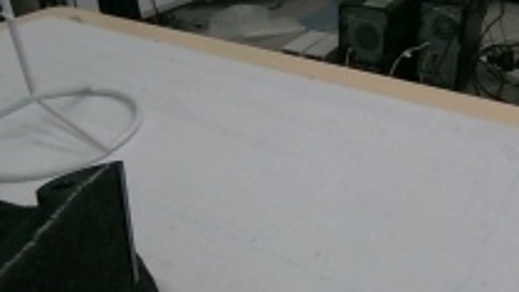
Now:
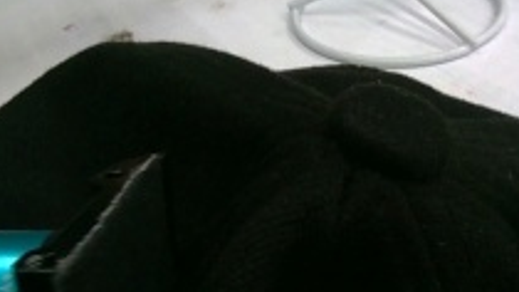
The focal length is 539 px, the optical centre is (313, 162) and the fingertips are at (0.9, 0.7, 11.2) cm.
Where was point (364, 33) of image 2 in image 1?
[20, 153]
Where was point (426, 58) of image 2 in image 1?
[68, 165]
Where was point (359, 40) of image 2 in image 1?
[14, 160]
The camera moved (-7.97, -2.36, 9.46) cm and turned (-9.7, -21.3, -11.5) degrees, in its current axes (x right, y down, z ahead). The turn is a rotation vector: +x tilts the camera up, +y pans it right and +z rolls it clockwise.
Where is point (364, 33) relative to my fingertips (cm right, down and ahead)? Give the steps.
In image 1: (20, 153)
Lens distortion: small
Without the rotation = (20, 153) rotated by (9.7, 21.3, 11.5) degrees = (255, 32)
Parallax in x = 255 − 364 = -109 px
Pixels from centre = 255 − 313 = -58 px
Depth = (focal length × move right − pixels from centre × move ahead) / parallax = (539 × (-7.97) − (-58) × 9.46) / (-109) = (-4295.83 − (-548.68)) / (-109) = -3747.15 / (-109) = 34.4 cm
Right of the camera = (x − centre x) × depth / focal length = (364 − 313) × 34.4 / 539 = 3.3 cm
Down from the camera = (y − centre y) × depth / focal length = (33 − 162) × 34.4 / 539 = -8.2 cm
From the fingertips = (right, down, depth) − fingertips = (3.3, -8.2, 34.4) − (0.9, 0.7, 11.2) = (2.4, -8.9, 23.2) cm
Would the fingertips close on that exact spot? no
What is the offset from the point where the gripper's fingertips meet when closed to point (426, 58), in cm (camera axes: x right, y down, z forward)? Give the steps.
In image 1: (68, 165)
Lens distortion: small
Without the rotation = (68, 165) rotated by (9.7, 21.3, 11.5) degrees = (293, 50)
Parallax in x = 293 − 426 = -133 px
Pixels from centre = 293 − 313 = -20 px
Depth = (focal length × move right − pixels from centre × move ahead) / parallax = (539 × (-7.97) − (-20) × 9.46) / (-133) = (-4295.83 − (-189.2)) / (-133) = -4106.63 / (-133) = 30.9 cm
Right of the camera = (x − centre x) × depth / focal length = (426 − 313) × 30.9 / 539 = 6.5 cm
Down from the camera = (y − centre y) × depth / focal length = (58 − 162) × 30.9 / 539 = -6.0 cm
From the fingertips = (right, down, depth) − fingertips = (6.5, -6.0, 30.9) − (0.9, 0.7, 11.2) = (5.6, -6.7, 19.7) cm
Would the fingertips close on that exact spot? no
